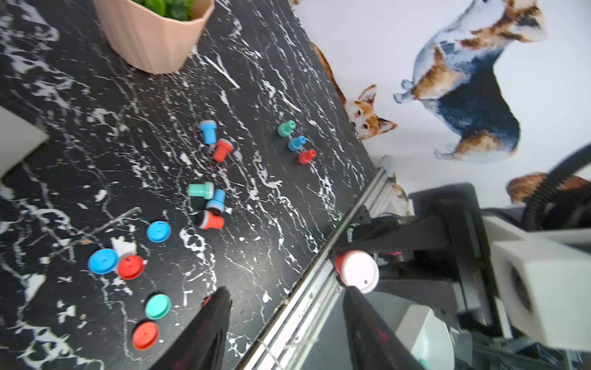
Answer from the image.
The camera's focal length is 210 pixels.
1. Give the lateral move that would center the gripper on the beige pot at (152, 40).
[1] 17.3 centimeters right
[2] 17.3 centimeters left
[2] 17.3 centimeters left
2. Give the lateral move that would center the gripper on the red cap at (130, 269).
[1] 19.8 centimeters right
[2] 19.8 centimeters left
[2] 19.8 centimeters left
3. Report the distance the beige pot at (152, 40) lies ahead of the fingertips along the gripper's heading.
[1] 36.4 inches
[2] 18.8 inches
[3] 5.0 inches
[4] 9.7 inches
[4] 9.7 inches
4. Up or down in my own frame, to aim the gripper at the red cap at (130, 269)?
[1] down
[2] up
[1] down
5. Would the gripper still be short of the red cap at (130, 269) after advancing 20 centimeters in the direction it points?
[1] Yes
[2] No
[2] No
